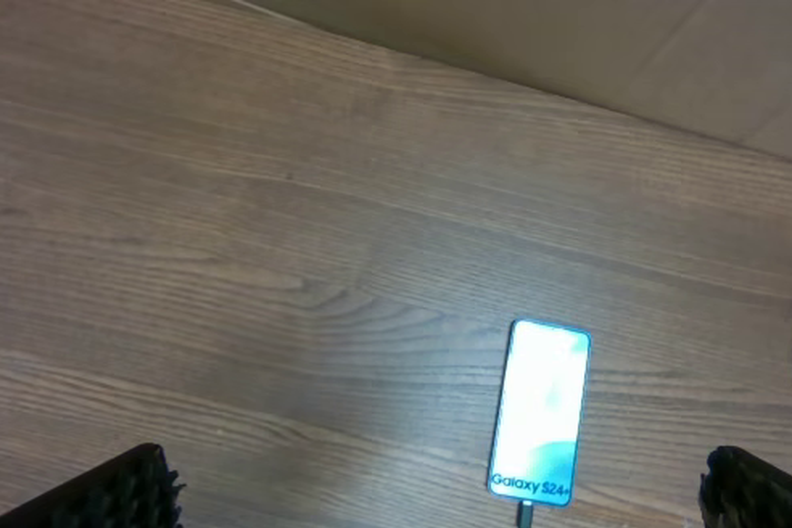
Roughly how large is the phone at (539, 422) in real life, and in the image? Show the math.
Real size ≈ 15.8 cm
Opposite edges: (528, 500), (553, 325)
Size in the image = √((553 - 528)² + (500 - 325)²) = 177 px
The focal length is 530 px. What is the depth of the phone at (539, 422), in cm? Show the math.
Distance from the camera = focal length · real size / size in the image = 530 · 15.8 / 177 = 47.3 cm
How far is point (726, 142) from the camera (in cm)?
56.1
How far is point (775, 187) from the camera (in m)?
0.559
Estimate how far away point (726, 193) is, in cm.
54.9
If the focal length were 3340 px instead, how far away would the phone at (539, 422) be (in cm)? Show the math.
Distance from the camera = focal length · real size / size in the image = 3340 · 15.8 / 177 = 298.1 cm
